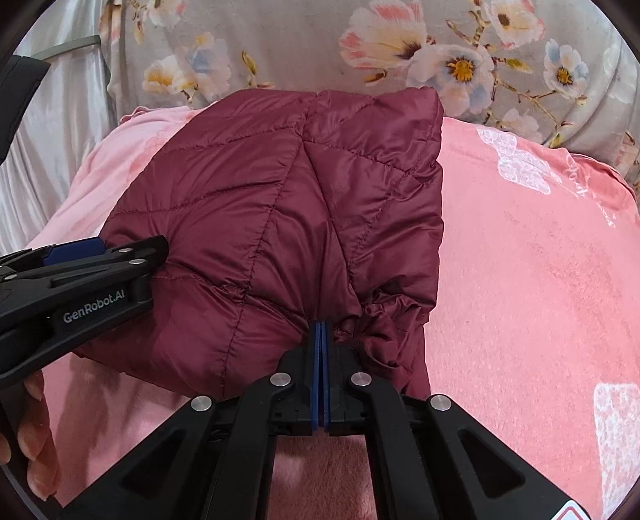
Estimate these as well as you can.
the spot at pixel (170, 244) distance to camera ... 13 cm
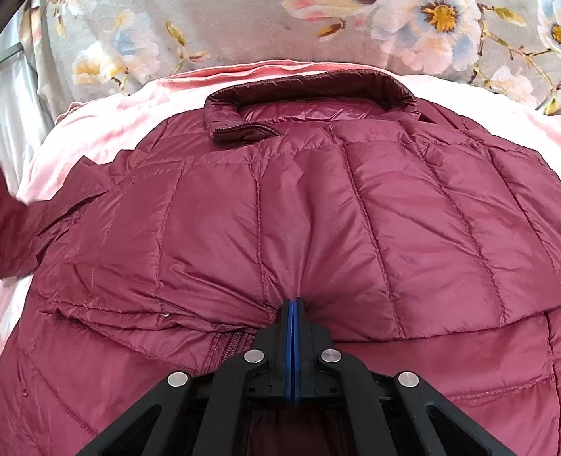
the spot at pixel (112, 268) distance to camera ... 13 cm
